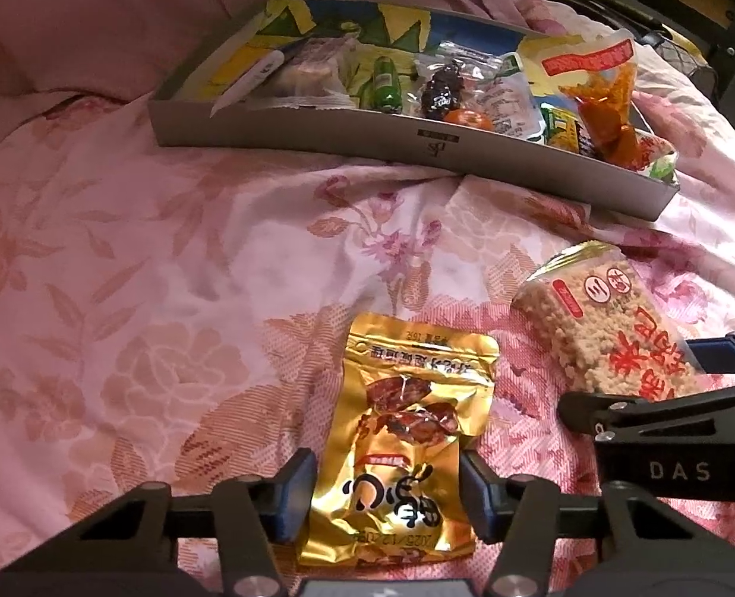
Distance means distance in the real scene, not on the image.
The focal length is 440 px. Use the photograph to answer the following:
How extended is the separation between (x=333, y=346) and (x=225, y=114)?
0.162 meters

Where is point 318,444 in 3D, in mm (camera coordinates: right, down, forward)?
(-18, 52, 153)

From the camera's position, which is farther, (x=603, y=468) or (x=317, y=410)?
(x=317, y=410)

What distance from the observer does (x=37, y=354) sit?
0.158 meters

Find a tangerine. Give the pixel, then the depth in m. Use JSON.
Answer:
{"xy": [467, 119], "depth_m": 0.250}

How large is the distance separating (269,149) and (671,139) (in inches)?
13.56

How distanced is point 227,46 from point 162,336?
0.973 feet

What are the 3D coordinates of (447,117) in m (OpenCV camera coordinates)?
(0.048, -0.113, 0.255)

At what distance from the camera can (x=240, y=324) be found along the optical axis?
0.183m

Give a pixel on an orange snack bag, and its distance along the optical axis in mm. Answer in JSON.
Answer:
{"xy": [603, 95], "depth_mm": 251}

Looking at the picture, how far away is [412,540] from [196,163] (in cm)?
23.2

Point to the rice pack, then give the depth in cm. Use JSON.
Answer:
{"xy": [608, 332], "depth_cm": 19.0}

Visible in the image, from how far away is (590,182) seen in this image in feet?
0.814

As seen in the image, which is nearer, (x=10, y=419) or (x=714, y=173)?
(x=10, y=419)

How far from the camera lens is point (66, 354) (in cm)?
16.1

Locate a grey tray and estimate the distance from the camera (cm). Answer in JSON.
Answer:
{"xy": [384, 142], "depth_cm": 24.8}

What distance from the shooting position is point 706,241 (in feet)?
0.936

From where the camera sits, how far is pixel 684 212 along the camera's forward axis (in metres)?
0.293

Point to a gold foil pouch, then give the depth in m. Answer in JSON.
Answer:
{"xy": [406, 416], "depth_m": 0.160}

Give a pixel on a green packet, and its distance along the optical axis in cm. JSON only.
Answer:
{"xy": [384, 84], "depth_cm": 25.5}

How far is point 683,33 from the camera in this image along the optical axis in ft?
1.750

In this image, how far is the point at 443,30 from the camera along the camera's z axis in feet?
1.282

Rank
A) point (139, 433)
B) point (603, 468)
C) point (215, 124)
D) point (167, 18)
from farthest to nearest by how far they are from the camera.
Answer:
point (167, 18)
point (215, 124)
point (139, 433)
point (603, 468)
